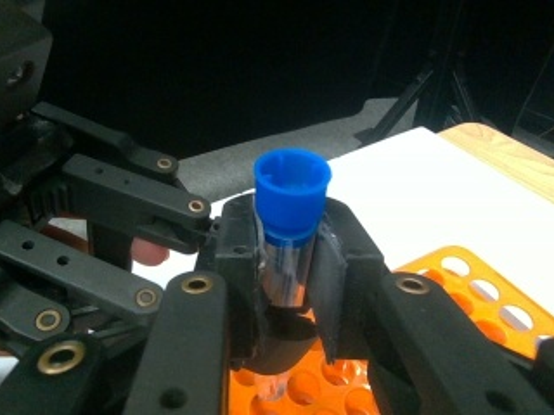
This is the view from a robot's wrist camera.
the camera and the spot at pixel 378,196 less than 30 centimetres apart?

no

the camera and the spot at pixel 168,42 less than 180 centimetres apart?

yes

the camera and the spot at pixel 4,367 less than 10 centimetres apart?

no

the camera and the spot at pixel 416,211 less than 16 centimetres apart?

no

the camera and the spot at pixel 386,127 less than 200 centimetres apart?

yes

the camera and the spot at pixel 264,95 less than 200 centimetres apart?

yes

